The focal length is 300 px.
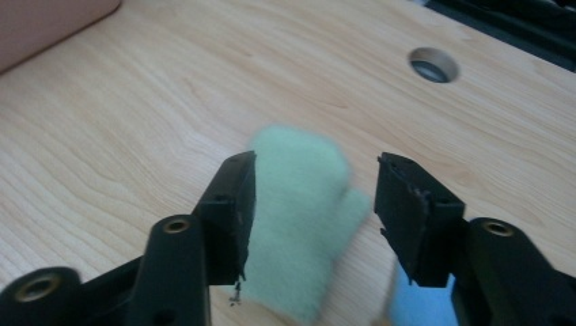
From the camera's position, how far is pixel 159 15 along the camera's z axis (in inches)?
11.19

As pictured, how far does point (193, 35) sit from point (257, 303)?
0.774 ft

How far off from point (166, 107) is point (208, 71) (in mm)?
50

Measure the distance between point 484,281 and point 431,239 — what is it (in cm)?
1.7

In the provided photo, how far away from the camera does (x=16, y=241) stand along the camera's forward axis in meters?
0.172

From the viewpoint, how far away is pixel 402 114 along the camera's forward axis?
24.7 cm

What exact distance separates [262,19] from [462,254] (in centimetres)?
28.7

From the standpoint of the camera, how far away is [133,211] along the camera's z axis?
18.7 cm

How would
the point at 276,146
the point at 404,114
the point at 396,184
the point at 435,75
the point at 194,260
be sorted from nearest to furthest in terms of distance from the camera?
the point at 194,260 < the point at 396,184 < the point at 276,146 < the point at 404,114 < the point at 435,75

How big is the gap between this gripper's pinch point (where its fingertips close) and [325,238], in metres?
0.070

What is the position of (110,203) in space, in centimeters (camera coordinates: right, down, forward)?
(-11.3, 2.6, 18.8)

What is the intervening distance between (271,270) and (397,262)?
8.1cm

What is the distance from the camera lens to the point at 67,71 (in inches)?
9.42

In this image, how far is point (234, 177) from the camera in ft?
0.274

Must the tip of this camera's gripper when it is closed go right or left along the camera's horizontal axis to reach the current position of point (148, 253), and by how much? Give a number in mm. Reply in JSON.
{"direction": "left", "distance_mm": 37}

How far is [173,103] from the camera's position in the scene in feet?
0.760

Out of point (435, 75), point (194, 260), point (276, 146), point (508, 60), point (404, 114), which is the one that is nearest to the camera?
point (194, 260)

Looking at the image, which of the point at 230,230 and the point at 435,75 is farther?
the point at 435,75

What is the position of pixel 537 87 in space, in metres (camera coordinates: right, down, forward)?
(0.239, -0.072, 0.280)

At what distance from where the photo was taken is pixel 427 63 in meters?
0.283

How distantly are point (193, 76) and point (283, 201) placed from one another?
142mm

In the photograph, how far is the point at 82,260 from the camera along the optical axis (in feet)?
0.558

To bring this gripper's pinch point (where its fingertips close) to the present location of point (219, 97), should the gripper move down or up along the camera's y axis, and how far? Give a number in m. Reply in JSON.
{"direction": "up", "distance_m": 0.060}

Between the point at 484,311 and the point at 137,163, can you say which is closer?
the point at 484,311

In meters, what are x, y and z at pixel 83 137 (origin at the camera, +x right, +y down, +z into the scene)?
(-0.146, -0.018, 0.210)

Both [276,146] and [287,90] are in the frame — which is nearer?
[276,146]

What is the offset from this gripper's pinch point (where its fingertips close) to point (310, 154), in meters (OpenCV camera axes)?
(0.006, -0.012, 0.078)
